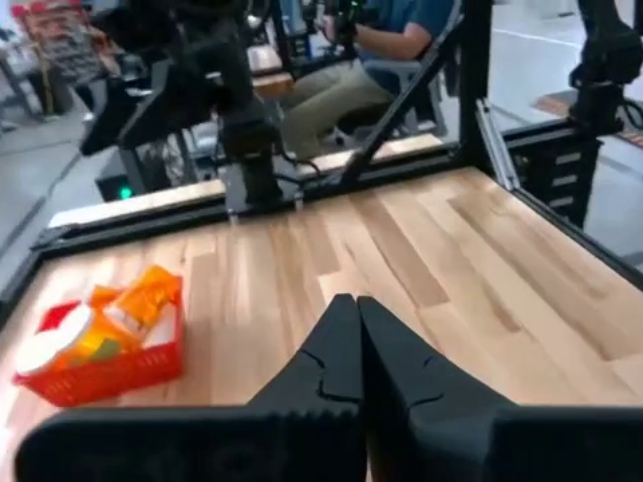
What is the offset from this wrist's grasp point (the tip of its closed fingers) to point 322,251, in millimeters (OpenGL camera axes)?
(-9, 6, -488)

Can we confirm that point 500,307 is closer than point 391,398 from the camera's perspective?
No

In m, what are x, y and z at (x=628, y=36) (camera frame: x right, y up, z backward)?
(0.492, 0.327, -0.691)

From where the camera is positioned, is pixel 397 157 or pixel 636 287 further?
pixel 397 157

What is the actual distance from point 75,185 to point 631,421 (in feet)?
13.039

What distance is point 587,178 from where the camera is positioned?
2.611ft

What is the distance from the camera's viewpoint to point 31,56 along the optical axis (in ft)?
15.502

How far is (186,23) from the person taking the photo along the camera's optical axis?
409 millimetres

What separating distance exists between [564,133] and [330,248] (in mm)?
491

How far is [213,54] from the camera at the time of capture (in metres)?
0.367

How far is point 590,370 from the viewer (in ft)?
1.230

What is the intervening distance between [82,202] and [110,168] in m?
1.137

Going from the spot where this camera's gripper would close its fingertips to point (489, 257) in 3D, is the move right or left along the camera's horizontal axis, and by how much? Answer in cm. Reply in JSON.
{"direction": "right", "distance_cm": 19.5}

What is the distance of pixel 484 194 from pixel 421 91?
0.185m

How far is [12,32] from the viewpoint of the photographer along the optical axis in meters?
4.578

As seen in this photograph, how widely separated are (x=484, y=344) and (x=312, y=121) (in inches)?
72.87

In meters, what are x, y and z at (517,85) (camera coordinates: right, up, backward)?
(1.630, 1.297, -3.601)

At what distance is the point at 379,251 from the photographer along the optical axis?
0.576 m

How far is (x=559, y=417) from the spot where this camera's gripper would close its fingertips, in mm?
75

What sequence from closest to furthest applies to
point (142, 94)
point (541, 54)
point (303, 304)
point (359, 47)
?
point (142, 94) < point (303, 304) < point (359, 47) < point (541, 54)

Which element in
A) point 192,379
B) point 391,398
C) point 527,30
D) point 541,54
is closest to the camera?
point 391,398

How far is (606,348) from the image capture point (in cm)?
39.1

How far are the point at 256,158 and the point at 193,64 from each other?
1.022 ft

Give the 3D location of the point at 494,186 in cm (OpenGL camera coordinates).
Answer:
(27.0, 8.4, -67.6)

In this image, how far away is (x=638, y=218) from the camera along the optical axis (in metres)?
2.078

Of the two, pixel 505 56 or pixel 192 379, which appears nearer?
pixel 192 379

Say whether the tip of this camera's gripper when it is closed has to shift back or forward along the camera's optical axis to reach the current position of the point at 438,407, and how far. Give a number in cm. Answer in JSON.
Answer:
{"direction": "back", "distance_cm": 5.2}
